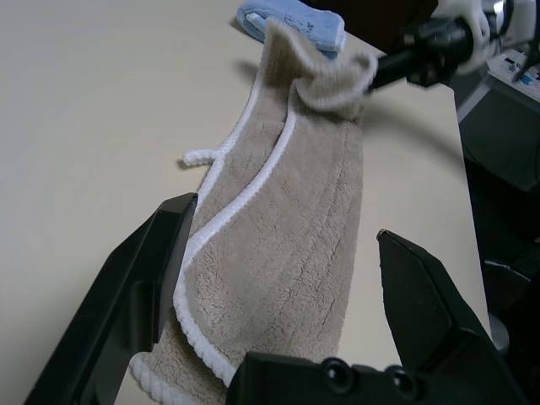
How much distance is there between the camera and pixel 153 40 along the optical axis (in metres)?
0.378

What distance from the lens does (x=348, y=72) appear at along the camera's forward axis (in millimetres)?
337

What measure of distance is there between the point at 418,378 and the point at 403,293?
1.71 inches

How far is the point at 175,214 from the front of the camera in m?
0.101

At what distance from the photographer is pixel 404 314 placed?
0.334ft

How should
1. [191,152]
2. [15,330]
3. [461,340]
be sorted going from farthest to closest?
[191,152] → [15,330] → [461,340]

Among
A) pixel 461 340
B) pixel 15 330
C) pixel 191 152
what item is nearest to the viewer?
pixel 461 340

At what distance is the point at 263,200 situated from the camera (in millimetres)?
258

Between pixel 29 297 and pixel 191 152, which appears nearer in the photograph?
pixel 29 297

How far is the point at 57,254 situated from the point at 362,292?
7.83 inches

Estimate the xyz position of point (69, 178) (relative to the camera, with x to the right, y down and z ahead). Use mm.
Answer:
(-136, -18, 225)

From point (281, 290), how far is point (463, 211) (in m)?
0.249

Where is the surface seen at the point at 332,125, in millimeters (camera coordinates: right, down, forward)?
(69, -86, 364)

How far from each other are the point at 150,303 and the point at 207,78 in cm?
33.2

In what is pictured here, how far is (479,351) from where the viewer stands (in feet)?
0.251

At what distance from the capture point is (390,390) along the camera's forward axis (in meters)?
0.060

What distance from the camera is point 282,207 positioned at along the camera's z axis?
10.33 inches

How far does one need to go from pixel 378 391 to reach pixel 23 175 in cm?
24.4

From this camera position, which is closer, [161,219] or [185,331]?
[161,219]

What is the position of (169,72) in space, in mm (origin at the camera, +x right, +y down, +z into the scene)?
(-105, -137, 346)

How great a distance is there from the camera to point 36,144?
234 millimetres

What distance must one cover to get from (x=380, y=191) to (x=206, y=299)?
8.38 inches
